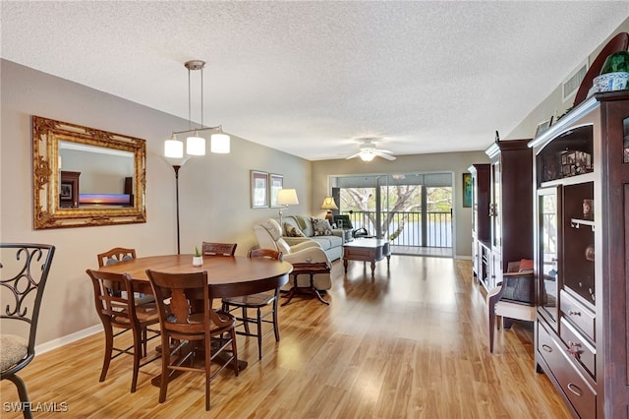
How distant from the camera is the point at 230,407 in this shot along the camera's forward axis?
2.01 m

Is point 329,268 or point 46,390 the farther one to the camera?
point 329,268

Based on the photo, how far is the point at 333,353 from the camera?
2719 millimetres

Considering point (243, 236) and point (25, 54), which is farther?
point (243, 236)

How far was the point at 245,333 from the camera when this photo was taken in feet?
9.12

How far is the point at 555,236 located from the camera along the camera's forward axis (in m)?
2.05

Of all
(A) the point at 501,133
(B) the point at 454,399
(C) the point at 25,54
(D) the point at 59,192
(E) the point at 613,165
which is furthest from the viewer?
(A) the point at 501,133

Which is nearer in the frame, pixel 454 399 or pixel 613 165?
pixel 613 165

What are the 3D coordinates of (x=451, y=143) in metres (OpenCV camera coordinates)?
(2.64, -1.28, 6.23)

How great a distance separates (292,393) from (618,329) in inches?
70.9

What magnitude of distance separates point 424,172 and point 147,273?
22.1 feet

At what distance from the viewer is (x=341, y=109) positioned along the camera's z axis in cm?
392

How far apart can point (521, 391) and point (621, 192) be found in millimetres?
1481

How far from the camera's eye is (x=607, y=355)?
144cm

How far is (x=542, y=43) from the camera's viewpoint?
2.33 m

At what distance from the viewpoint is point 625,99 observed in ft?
4.53

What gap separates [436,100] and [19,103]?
3930 mm

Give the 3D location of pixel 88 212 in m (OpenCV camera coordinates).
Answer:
(-2.20, 0.03, 3.15)

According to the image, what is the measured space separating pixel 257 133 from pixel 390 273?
10.9ft

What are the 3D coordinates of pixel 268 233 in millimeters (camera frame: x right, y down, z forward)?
(-663, 349, 4688)

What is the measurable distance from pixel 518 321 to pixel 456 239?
3944 millimetres

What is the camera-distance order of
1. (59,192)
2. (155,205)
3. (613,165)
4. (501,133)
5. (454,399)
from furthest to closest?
1. (501,133)
2. (155,205)
3. (59,192)
4. (454,399)
5. (613,165)

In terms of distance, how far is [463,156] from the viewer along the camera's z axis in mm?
7172
